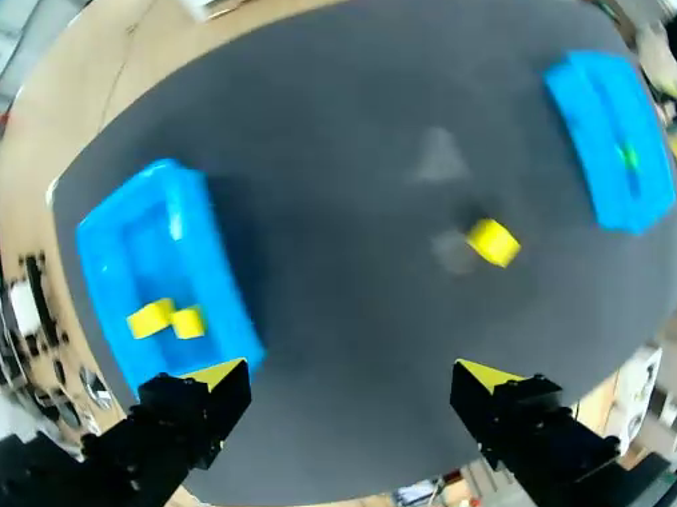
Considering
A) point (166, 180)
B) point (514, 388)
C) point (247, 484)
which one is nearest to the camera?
point (514, 388)

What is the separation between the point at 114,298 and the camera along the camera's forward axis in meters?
0.261

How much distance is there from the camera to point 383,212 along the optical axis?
275 millimetres

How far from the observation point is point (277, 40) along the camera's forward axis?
0.260m

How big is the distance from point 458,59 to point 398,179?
17.8 cm

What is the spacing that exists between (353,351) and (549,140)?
1.146 feet

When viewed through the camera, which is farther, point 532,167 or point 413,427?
point 413,427

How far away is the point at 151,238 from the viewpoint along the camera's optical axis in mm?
289

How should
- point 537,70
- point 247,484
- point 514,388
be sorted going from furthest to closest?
point 247,484 → point 537,70 → point 514,388

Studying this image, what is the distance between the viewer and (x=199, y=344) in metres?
0.299

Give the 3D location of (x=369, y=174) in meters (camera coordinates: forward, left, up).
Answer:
(0.272, -0.030, 0.079)

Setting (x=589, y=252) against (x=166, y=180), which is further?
(x=589, y=252)

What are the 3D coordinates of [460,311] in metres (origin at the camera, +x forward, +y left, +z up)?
(0.281, -0.131, -0.063)

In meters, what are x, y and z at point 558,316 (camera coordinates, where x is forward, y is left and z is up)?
(0.275, -0.284, -0.081)

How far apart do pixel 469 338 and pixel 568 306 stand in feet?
0.510

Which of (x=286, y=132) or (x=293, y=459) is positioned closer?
(x=286, y=132)

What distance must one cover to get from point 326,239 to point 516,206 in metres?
0.214

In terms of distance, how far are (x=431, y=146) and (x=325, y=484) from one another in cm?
47.0

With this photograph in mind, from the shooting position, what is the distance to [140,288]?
0.297 meters

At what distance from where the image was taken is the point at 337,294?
0.284 metres

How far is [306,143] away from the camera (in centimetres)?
27.2

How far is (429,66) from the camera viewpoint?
0.256 meters

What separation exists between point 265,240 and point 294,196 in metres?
0.054
